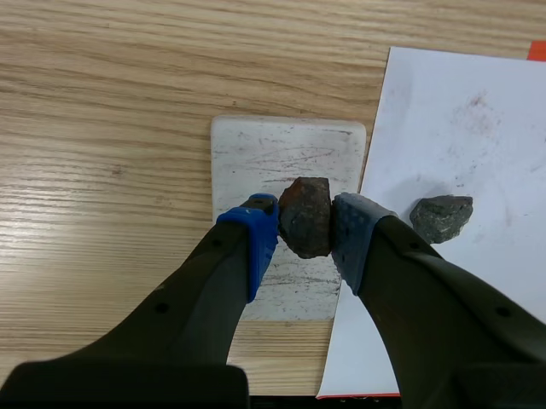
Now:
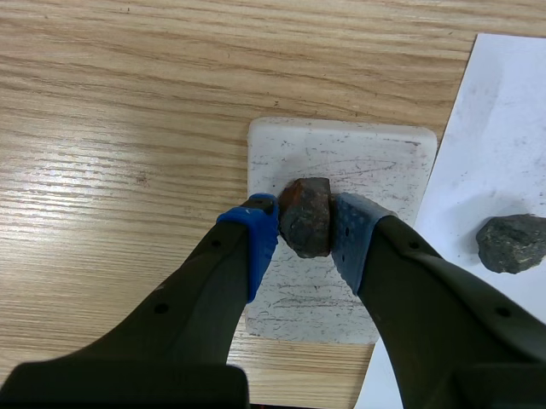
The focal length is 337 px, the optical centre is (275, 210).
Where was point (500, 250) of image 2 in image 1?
[427, 225]
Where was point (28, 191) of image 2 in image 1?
[9, 186]
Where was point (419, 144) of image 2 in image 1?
[351, 133]
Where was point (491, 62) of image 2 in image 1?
[404, 69]
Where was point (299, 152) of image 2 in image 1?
[254, 142]
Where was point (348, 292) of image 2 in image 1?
[304, 270]
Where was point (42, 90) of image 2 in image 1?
[27, 92]
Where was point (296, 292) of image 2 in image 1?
hidden
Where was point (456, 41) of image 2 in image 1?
[375, 52]
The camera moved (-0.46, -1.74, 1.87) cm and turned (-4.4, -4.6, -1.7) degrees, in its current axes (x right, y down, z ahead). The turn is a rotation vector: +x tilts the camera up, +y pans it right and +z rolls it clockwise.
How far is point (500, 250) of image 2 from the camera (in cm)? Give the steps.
Same point in image 1: (427, 225)
Lens distortion: small
Without the rotation = (427, 225) rotated by (4.4, 4.6, 1.7) degrees = (461, 204)
Shift in y = 204 - 250 = -46 px
Pixels from centre = 204 - 210 = -6 px
Depth = (focal length * move down - pixels from centre * move ahead) / shift = (337 * (-1.74) - (-6) * 1.87) / (-46) = (-586.38 - (-11.22)) / (-46) = -575.16 / (-46) = 12.5 cm
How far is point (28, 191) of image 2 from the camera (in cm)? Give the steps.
Same point in image 1: (9, 186)
Lens distortion: small
Without the rotation = (9, 186) rotated by (4.4, 4.6, 1.7) degrees = (49, 155)
Shift in y = 155 - 191 = -36 px
Pixels from centre = 155 - 210 = -55 px
Depth = (focal length * move down - pixels from centre * move ahead) / shift = (337 * (-1.74) - (-55) * 1.87) / (-36) = (-586.38 - (-102.85)) / (-36) = -483.53 / (-36) = 13.4 cm
